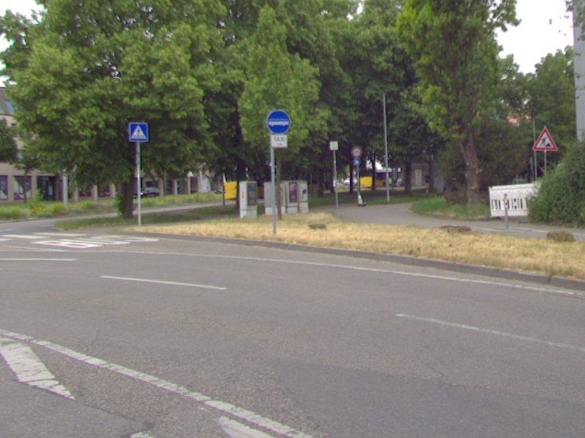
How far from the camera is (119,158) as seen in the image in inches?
1290

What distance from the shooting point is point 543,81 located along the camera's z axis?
6237 cm

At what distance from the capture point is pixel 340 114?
39801 mm

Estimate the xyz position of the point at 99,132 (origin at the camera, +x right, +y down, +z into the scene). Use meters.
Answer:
(-7.29, -3.24, 26.92)

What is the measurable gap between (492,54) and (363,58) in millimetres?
15524

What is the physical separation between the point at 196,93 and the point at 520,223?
43.7ft

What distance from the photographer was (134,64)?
2683 cm

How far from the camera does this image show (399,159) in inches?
1573

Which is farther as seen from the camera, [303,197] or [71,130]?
[303,197]

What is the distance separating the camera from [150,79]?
27374 mm

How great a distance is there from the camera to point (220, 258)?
14.0 metres

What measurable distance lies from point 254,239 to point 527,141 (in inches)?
566

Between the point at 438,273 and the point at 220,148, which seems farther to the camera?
the point at 220,148

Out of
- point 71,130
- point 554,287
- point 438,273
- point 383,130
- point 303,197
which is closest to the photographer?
point 554,287

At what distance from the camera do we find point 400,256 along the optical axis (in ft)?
40.2

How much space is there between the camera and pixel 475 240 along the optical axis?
13.7 metres

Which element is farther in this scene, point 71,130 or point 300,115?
point 71,130

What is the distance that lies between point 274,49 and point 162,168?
32.0 feet

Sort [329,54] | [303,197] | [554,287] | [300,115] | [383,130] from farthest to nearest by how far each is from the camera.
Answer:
[383,130]
[329,54]
[303,197]
[300,115]
[554,287]

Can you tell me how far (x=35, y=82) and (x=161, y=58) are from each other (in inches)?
175

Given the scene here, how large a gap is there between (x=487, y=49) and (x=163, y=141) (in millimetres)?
13155

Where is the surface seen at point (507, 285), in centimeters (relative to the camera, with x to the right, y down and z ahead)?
(304, 92, 938)

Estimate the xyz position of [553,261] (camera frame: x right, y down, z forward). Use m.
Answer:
(3.91, 0.63, 9.86)
